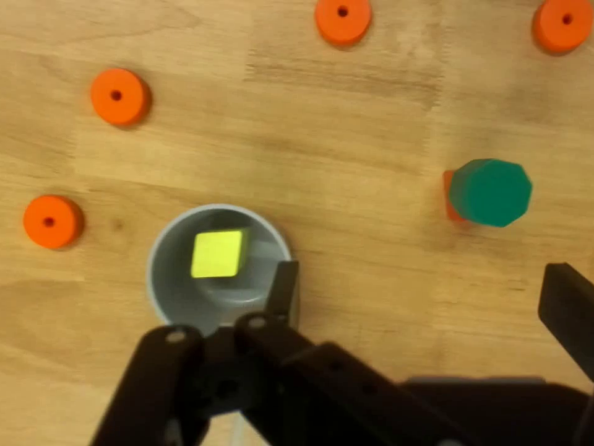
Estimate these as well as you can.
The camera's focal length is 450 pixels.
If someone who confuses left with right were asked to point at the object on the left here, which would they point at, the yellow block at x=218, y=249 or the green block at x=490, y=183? The green block
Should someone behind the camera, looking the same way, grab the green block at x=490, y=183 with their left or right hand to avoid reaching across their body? Right
